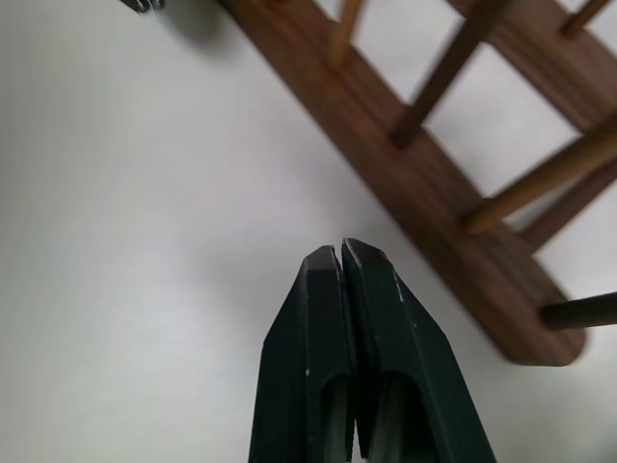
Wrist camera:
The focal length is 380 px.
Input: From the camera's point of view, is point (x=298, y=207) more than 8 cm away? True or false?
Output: true
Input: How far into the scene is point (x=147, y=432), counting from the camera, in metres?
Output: The depth is 0.114 m.
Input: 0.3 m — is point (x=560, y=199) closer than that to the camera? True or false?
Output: true
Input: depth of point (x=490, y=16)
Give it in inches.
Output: Point (x=490, y=16) sits about 3.3 in away.
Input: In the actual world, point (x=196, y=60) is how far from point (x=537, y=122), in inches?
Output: approx 6.1 in
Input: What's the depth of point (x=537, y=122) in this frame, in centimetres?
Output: 17.0 cm or so.
